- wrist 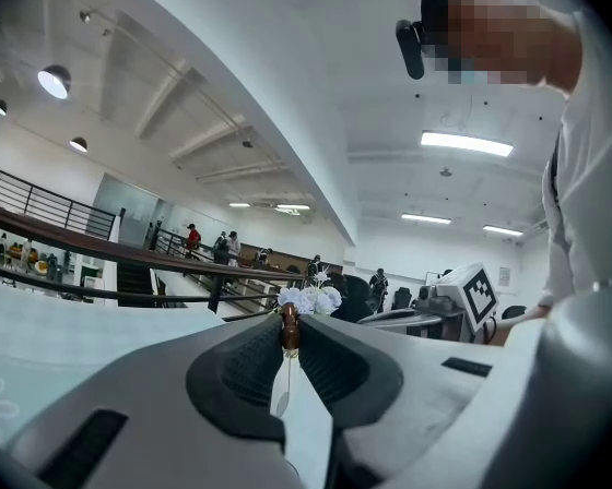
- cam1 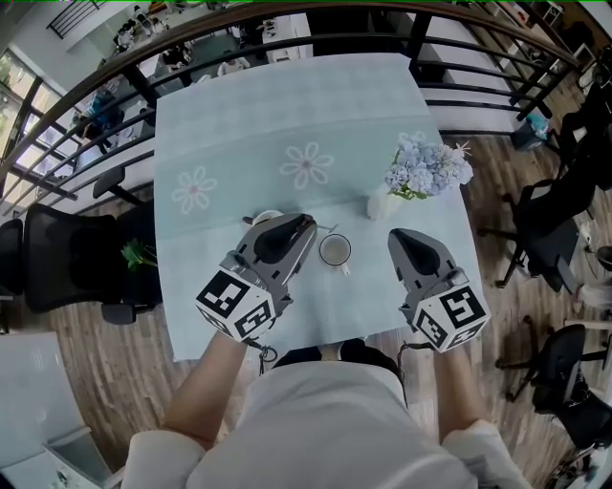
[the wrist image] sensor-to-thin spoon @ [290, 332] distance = 0.10 metres
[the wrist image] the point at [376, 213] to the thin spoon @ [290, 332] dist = 5.68 metres
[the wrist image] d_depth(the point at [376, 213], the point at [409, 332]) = 5.01 metres
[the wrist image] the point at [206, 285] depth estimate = 3.12 metres
